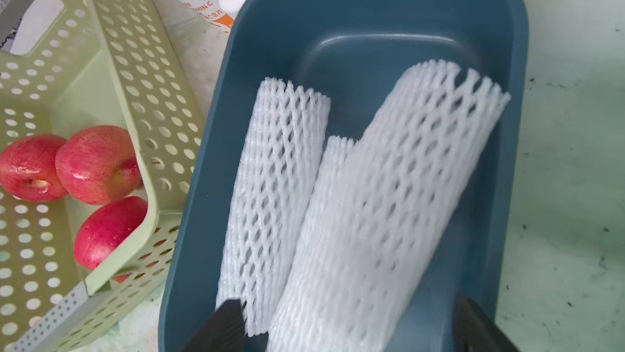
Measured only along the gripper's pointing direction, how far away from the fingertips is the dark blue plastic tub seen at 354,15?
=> Approximately 6.7 in.
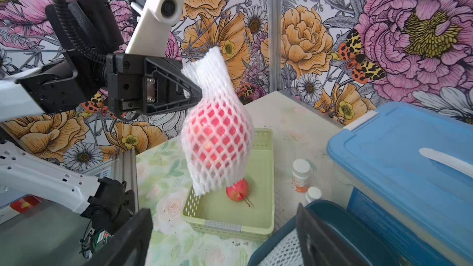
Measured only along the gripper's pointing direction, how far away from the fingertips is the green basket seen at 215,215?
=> Approximately 9.8 in.
